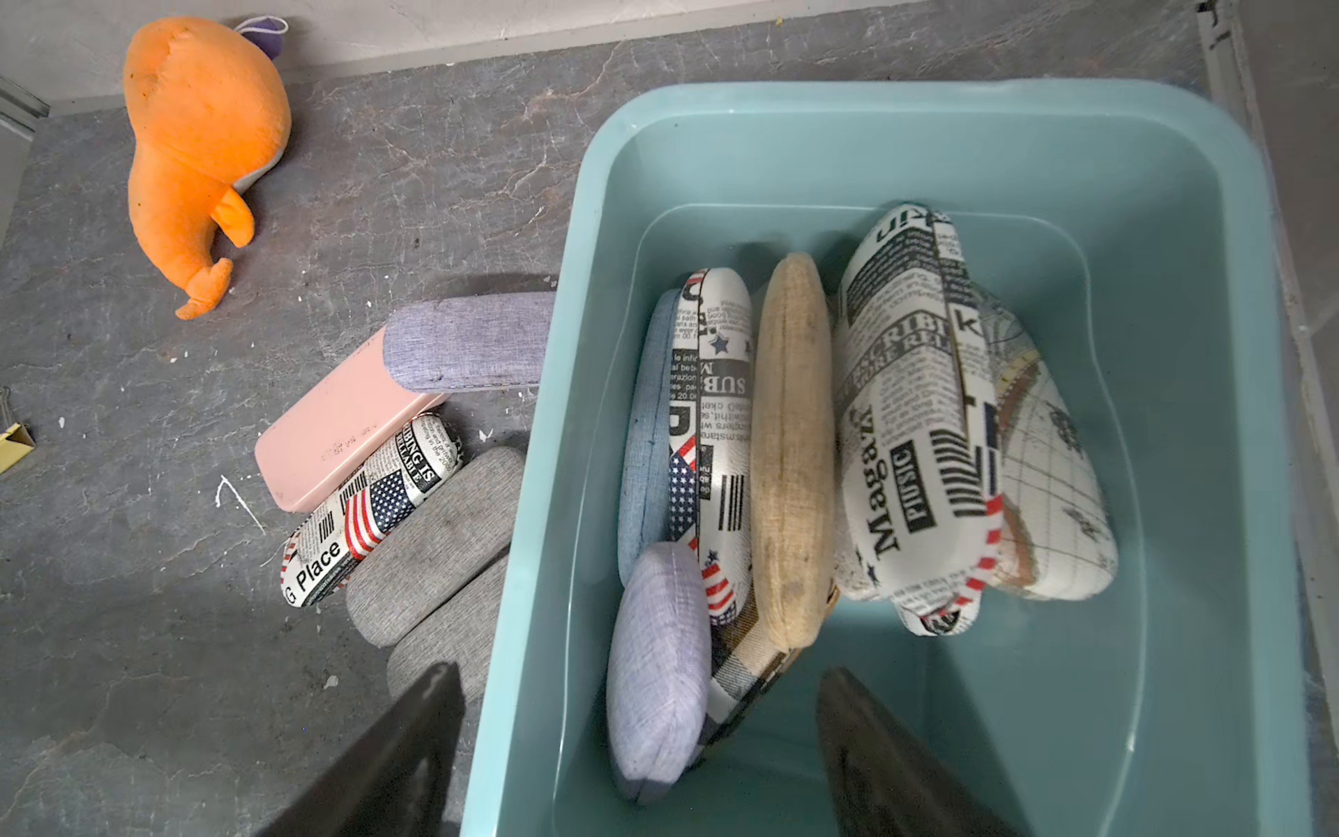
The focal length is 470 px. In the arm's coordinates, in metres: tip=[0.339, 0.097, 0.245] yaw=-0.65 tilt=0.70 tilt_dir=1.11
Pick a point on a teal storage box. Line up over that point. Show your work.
Teal storage box: at (904, 95)
Spot straight below the gripper: (679, 623)
Gap right in the picture ≈ 0.086 m
Gap up in the picture ≈ 0.176 m
Picture right, in the arm's axes = (cos(yaw), sin(yaw)) = (cos(-0.65), sin(-0.65)) = (0.796, -0.605)
Picture up, in the arm's axes = (-sin(yaw), cos(yaw)) = (0.605, 0.796)
Move = gap right × picture right + gap up × picture up = 0.086 × (0.796, -0.605) + 0.176 × (0.605, 0.796) = (0.175, 0.088) m
Goal = tip + move = (0.339, 0.097) + (0.175, 0.088) = (0.514, 0.185) m
Length of the move = √(0.175² + 0.088²) = 0.196 m
Lined up to begin with (within 0.02 m)? 0.196 ≥ 0.02, so no
